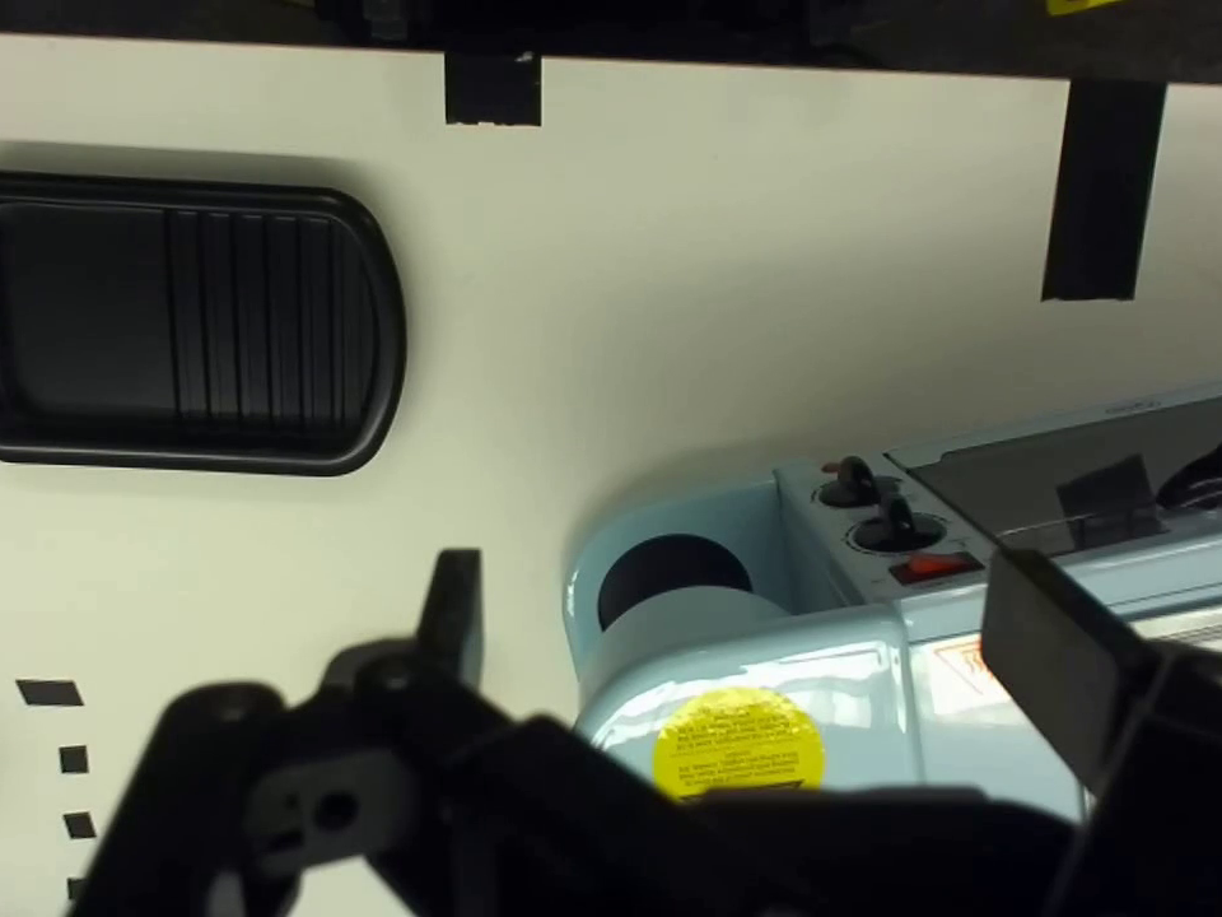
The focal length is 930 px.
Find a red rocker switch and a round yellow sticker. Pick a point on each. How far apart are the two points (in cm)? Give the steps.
Red rocker switch: pixel (934, 567), depth ~ 35.8 cm
Round yellow sticker: pixel (740, 739), depth ~ 35.5 cm
Difference across the image ~ 9.9 cm
Depth difference = 35.8 - 35.5 = 0.3 cm
Total distance = sqrt(difference across the image**2 + depth difference**2) = sqrt(9.9**2 + 0.3**2) = 9.9 cm
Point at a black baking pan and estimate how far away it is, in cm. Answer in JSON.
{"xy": [157, 324], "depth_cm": 52.0}
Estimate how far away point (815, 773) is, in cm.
35.8
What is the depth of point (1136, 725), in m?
0.10
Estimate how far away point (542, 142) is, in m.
0.49
